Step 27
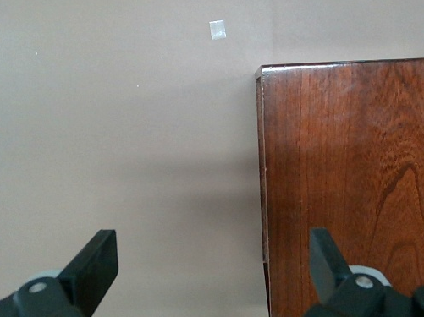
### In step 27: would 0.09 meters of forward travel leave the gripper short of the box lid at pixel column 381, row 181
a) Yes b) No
a

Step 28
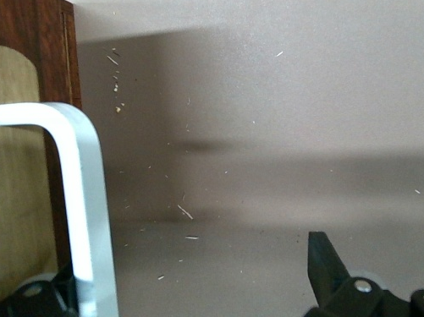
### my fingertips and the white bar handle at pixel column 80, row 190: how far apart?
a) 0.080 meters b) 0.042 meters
a

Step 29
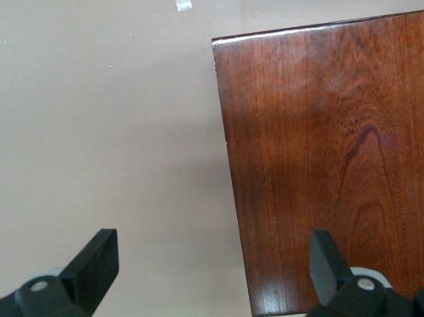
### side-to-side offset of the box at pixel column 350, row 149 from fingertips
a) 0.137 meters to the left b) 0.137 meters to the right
b

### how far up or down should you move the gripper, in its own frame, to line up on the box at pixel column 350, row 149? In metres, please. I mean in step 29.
0.011 meters up

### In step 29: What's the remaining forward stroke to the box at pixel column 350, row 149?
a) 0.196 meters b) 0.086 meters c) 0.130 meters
a

